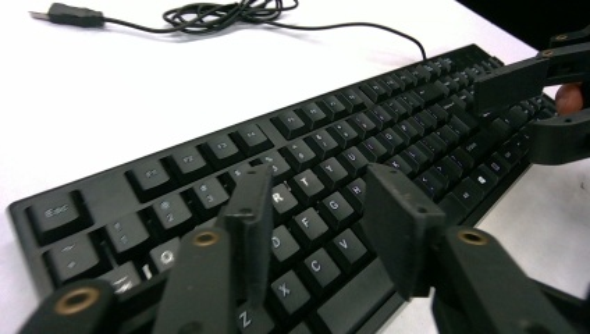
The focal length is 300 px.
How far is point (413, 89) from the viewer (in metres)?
0.254

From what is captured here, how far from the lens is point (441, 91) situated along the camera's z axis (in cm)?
25.7

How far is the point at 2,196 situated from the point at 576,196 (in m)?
0.390

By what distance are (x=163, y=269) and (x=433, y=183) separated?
15.8cm

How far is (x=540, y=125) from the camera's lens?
0.483 feet

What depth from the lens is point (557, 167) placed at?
27.1 cm

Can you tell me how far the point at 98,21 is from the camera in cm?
22.6

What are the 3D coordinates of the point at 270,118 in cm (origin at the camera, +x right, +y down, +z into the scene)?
(-1.5, -3.0, 18.7)

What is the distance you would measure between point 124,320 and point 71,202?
88mm

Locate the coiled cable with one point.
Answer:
(223,14)

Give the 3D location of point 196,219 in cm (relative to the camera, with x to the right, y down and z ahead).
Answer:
(-4.5, 2.4, 13.8)

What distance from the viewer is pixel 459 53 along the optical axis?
32.2 cm

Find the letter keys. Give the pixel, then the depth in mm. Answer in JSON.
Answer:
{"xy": [313, 223], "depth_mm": 148}

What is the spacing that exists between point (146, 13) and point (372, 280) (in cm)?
27.3

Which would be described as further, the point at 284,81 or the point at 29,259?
the point at 284,81

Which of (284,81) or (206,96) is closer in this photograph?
(206,96)

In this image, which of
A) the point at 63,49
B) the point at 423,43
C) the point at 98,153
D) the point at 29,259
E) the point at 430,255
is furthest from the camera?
the point at 423,43

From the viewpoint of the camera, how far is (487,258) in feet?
0.197

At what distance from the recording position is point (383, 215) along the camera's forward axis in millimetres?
89
